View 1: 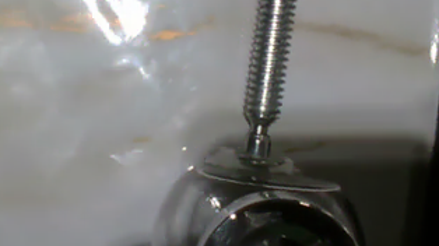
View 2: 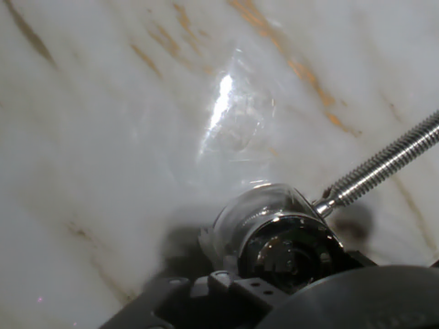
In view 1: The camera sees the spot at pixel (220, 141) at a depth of 0.276m.
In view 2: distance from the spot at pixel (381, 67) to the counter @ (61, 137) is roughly 0.222m
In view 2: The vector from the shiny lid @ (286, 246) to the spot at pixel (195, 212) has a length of 0.103m.
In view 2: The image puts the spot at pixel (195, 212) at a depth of 0.280m.
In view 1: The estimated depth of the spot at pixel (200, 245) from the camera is 0.196m.
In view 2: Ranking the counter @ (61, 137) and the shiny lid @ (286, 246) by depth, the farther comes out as the counter.
